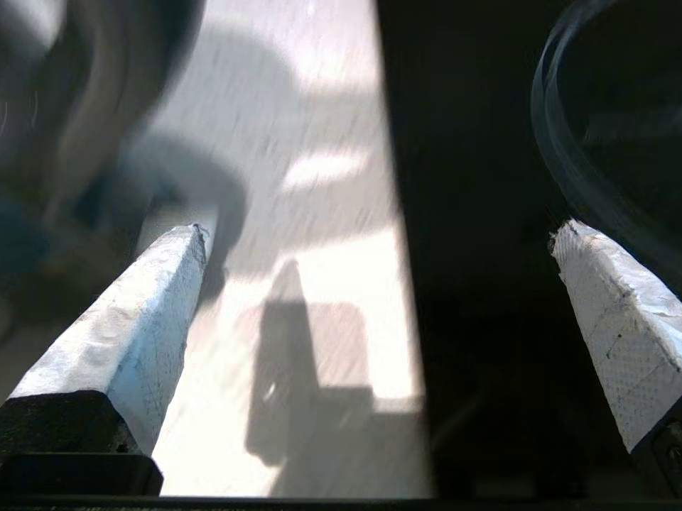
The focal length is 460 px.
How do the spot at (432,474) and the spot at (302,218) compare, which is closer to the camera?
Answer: spot at (432,474)
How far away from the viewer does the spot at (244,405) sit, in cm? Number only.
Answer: 16.2
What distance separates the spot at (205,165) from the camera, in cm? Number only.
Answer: 22.0
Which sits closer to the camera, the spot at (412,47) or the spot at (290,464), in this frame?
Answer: spot at (290,464)
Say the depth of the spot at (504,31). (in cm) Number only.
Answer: 22.3
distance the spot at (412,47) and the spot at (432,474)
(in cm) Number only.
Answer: 19.0
